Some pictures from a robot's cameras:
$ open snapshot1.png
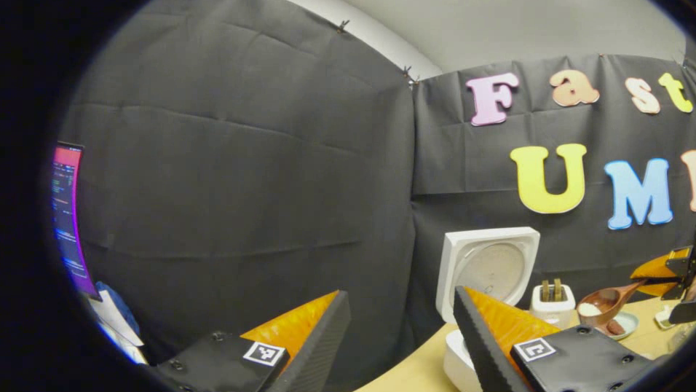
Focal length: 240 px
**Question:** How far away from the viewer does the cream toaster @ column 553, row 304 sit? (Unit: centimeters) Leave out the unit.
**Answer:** 36.7

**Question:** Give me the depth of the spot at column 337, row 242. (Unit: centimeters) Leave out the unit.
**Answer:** 90.2

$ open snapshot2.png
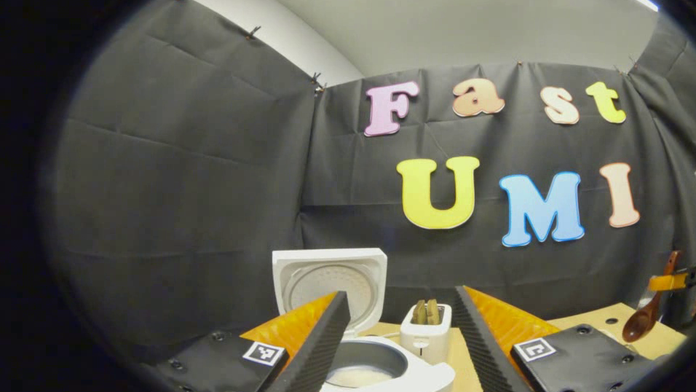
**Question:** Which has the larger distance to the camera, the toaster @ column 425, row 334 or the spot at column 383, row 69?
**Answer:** spot at column 383, row 69

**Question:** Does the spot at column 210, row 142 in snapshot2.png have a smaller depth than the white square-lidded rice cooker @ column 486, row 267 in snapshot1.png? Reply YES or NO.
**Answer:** NO.

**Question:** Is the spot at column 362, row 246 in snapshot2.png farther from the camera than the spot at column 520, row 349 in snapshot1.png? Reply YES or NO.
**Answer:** YES.

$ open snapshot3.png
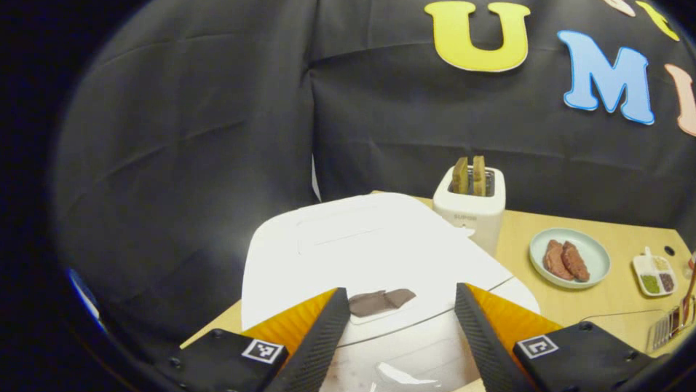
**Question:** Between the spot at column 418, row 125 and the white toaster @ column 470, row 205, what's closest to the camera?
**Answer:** white toaster @ column 470, row 205

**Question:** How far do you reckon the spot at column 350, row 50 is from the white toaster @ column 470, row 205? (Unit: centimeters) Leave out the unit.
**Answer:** 80.8

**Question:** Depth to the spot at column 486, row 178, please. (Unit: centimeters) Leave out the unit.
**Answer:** 45.6

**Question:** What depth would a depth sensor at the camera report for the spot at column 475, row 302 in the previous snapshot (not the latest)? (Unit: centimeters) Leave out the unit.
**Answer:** 11.2

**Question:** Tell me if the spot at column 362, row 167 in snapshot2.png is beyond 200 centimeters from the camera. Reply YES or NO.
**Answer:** NO.

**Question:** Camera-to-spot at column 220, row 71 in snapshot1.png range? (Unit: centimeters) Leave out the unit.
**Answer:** 58.9

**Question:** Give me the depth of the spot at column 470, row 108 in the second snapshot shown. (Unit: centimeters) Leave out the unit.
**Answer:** 91.7

